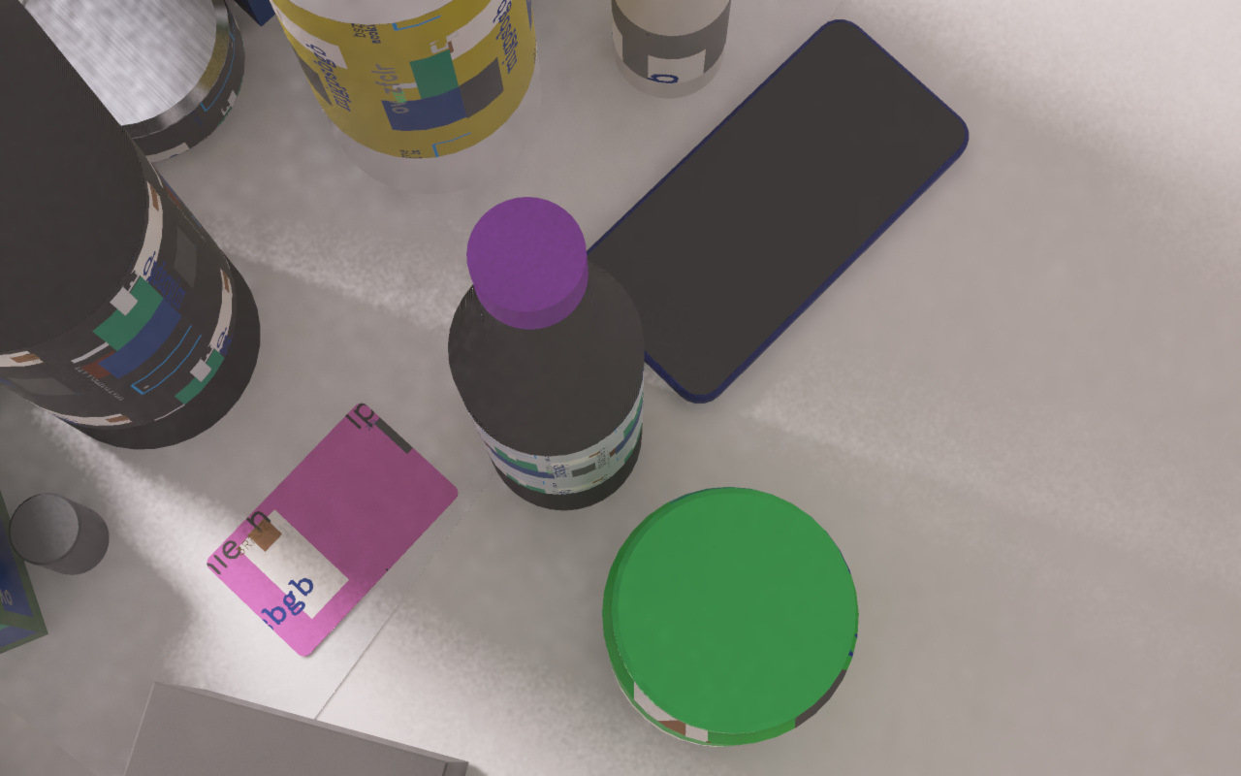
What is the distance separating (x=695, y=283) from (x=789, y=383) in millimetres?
53

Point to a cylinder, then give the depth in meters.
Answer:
(58, 533), 0.592 meters

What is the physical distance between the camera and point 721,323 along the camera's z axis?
2.079ft

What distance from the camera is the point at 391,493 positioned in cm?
62.8

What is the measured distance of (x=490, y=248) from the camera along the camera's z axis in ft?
1.339

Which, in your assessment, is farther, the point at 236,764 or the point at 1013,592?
the point at 1013,592

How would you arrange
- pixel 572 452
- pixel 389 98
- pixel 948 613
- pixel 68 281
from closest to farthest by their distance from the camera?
1. pixel 68 281
2. pixel 572 452
3. pixel 389 98
4. pixel 948 613

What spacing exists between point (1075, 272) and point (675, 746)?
0.243 meters

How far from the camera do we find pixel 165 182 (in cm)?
53.4

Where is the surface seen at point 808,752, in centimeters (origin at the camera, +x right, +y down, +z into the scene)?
(7.0, 13.5, 60.6)

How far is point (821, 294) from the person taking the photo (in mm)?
643

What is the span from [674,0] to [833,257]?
12.0 cm

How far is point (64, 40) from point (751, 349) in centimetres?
29.2

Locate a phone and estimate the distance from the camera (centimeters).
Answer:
[777,206], 64.4 centimeters

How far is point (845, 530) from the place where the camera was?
0.624m

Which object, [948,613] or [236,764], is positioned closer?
[236,764]

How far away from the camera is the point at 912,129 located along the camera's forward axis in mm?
651

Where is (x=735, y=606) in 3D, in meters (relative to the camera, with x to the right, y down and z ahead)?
(0.036, 0.068, 0.507)

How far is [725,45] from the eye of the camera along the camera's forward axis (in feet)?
2.193
